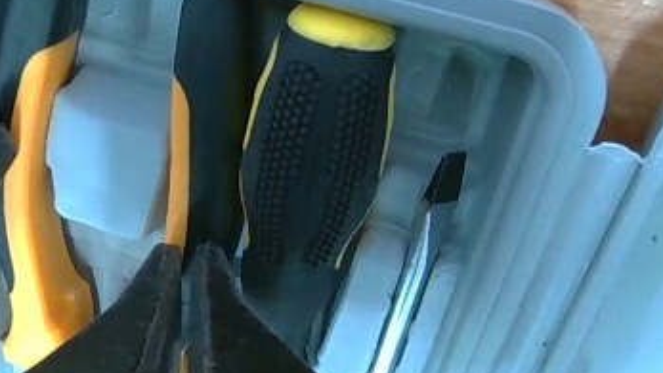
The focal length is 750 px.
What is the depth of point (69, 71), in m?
0.154
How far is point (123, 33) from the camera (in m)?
0.153
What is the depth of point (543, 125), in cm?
11.1
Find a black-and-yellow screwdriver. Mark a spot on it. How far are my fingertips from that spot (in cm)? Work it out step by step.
Where the fingertips would meet: pixel (189, 263), depth ≈ 14.9 cm
Black-and-yellow screwdriver: pixel (323, 102), depth ≈ 11.9 cm
Forward = object depth - fingertip depth = 11.9 - 14.9 = -3.0 cm
Right of the fingertips ≈ 2.3 cm
Down from the fingertips ≈ -3.0 cm
Total distance = sqrt(forward^2 + right^2 + down^2) = sqrt((-3.0)^2 + 2.3^2 + (-3.0)^2) = 4.8 cm
